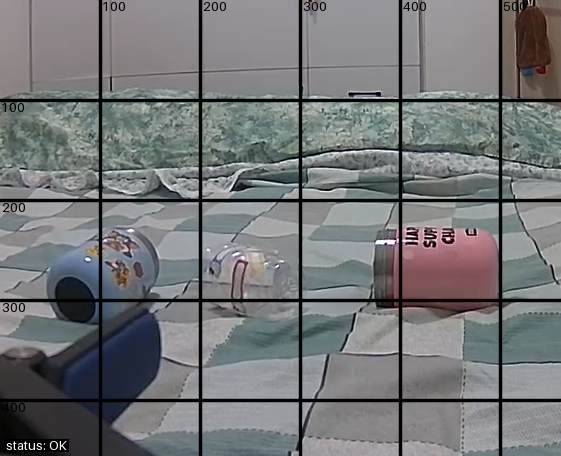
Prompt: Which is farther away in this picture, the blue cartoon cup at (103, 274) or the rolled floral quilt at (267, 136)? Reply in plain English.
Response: Probably the rolled floral quilt.

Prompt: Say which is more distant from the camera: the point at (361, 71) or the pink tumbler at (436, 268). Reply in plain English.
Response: The point at (361, 71) is more distant.

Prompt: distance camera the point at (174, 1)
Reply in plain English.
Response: Approximately 8 ft.

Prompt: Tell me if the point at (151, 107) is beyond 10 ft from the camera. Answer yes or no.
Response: No

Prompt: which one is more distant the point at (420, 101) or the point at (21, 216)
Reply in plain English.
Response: The point at (420, 101) is the more distant one.

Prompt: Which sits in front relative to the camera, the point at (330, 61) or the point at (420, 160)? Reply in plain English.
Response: It looks like the point at (420, 160) is nearer.

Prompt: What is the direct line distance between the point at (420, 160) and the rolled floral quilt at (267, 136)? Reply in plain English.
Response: approx 1 ft

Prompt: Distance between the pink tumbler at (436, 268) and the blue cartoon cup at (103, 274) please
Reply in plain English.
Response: Estimated: 1 ft.

